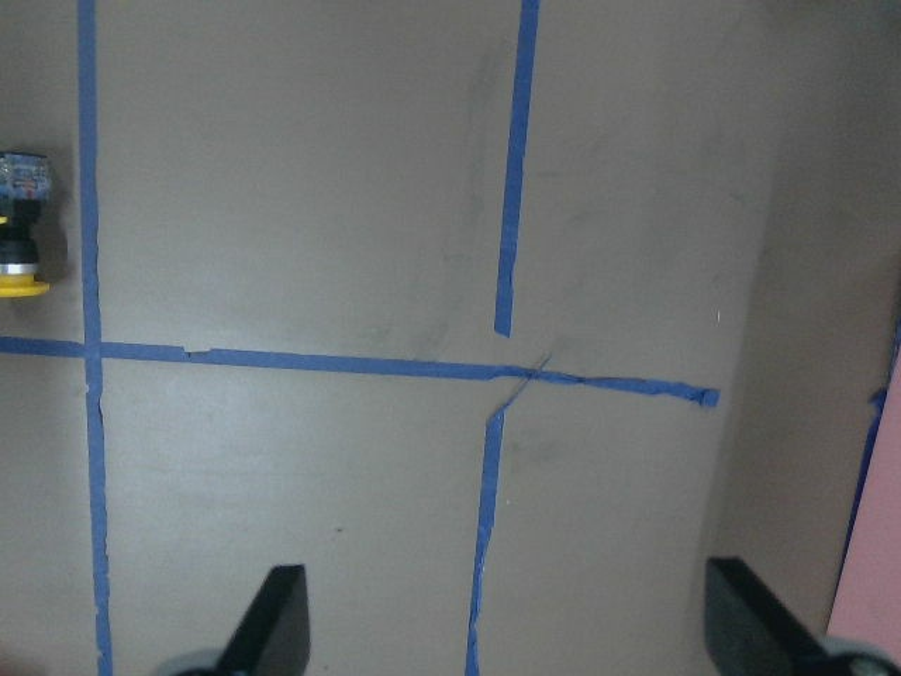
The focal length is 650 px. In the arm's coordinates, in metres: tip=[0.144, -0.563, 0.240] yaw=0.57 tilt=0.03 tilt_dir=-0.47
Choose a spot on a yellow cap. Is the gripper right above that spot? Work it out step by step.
Yellow cap: at (14, 285)
Where the gripper would land: (469, 383)
Gap right in the image ≈ -0.249 m
Gap up in the image ≈ 0.068 m
Image right, in the arm's axes = (cos(yaw), sin(yaw)) = (cos(0.57), sin(0.57)) = (0.842, 0.540)
Image up, in the arm's axes = (-sin(yaw), cos(yaw)) = (-0.540, 0.842)
Move = gap right × image right + gap up × image up = -0.249 × (0.842, 0.540) + 0.068 × (-0.540, 0.842) = (-0.246, -0.077) m
Target = tip + move = (0.144, -0.563) + (-0.246, -0.077) = (-0.102, -0.640) m
Distance to move = √((-0.246)² + (-0.077)²) = 0.258 m
Lined up (within 0.02 m)? 0.258 ≥ 0.02, so no
